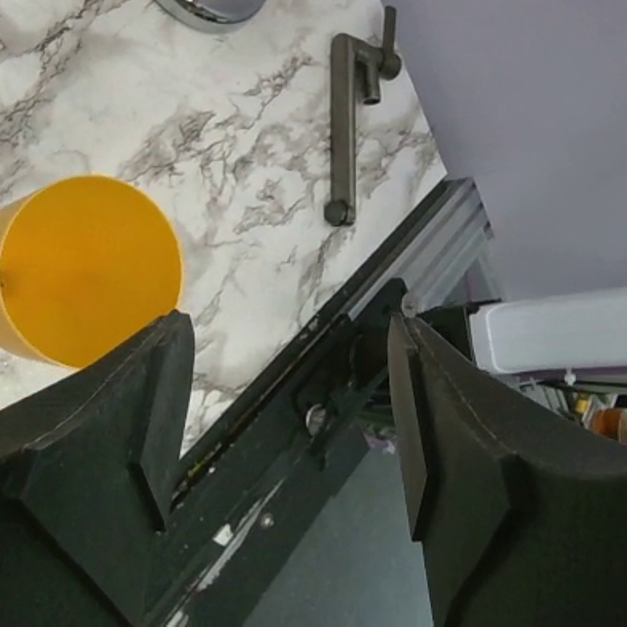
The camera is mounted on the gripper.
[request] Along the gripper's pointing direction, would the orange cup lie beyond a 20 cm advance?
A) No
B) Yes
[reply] A) No
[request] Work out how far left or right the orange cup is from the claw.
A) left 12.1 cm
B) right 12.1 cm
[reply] A) left 12.1 cm
